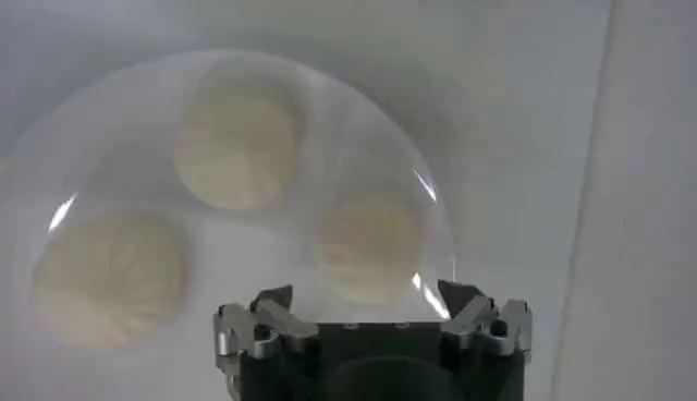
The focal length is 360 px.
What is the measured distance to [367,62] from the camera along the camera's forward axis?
0.900ft

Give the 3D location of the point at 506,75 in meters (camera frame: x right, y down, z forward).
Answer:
(0.136, -0.113, 0.308)

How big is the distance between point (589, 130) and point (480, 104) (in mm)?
121

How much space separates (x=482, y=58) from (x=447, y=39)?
3.6cm

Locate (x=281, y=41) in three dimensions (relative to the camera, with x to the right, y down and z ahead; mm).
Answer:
(-50, -118, 256)

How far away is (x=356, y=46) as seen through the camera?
27.2cm

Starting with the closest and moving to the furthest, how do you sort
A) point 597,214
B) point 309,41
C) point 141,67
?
point 141,67 < point 309,41 < point 597,214

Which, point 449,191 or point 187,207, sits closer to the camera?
point 187,207

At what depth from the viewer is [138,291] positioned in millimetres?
234

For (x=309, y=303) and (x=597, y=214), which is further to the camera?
(x=597, y=214)

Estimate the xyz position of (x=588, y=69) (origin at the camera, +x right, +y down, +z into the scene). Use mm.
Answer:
(225, -129, 332)

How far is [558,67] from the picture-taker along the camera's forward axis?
32.2cm

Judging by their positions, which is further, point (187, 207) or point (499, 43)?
point (499, 43)

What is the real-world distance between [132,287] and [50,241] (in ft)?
0.180

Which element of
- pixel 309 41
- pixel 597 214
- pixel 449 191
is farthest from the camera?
pixel 597 214

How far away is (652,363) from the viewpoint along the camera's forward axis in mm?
344

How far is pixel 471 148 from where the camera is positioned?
11.82 inches

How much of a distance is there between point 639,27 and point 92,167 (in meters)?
0.470

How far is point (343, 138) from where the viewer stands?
0.853 feet

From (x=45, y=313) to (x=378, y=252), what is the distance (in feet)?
0.730

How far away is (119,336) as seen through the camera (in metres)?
0.232

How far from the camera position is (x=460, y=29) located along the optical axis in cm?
29.5

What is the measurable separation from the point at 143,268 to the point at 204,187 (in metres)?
0.066
